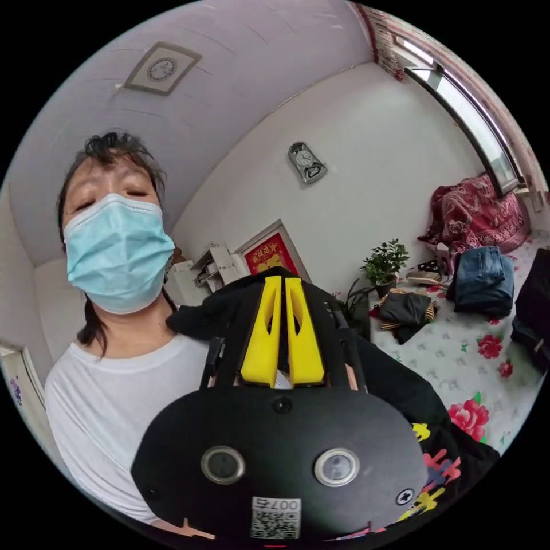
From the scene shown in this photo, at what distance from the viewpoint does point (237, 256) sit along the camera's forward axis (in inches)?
103.07

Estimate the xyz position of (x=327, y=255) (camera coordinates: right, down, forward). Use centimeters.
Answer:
(64.8, -29.9, 187.1)

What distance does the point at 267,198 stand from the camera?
2.04 metres

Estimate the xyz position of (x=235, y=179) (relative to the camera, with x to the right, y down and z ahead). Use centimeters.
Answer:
(-59.3, -156.2, 218.8)

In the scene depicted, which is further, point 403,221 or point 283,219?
point 283,219

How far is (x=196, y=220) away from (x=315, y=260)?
2469 millimetres

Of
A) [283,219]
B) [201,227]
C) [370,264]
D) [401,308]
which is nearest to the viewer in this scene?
[401,308]

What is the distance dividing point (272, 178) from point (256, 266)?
132.0 cm

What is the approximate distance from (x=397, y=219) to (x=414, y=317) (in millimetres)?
1210

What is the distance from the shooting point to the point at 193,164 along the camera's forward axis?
6.752 ft

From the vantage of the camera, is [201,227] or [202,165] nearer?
[202,165]

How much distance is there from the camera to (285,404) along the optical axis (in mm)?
46

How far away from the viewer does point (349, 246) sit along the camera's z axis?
1722mm

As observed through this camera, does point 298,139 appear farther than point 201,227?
No

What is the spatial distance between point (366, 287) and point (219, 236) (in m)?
2.41

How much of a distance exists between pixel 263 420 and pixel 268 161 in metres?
2.46

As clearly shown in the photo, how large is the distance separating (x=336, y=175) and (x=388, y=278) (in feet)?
4.20

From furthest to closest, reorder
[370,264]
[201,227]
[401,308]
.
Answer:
[201,227]
[370,264]
[401,308]

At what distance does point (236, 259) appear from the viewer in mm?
2615

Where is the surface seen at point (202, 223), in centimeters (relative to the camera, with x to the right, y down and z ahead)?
(-137.8, -109.8, 282.7)

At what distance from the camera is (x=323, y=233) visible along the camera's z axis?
5.976 feet

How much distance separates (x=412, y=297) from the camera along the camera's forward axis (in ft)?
2.70

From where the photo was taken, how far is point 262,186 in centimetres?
201.4
